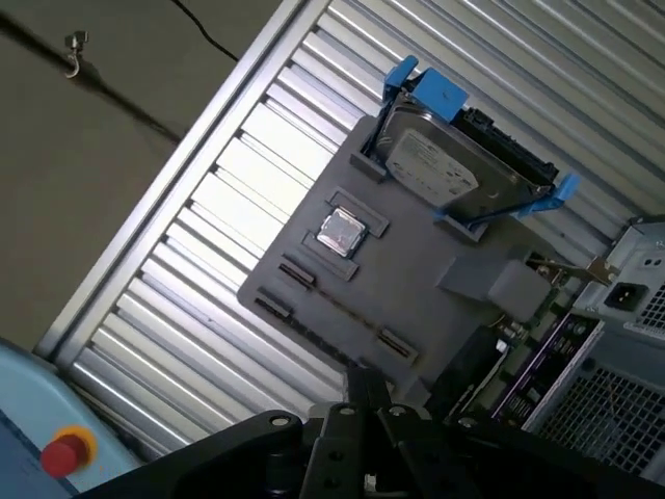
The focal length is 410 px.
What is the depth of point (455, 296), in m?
0.37
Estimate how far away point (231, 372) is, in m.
0.38
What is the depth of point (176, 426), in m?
0.38
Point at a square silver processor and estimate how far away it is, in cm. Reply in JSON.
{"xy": [343, 231], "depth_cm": 35.6}
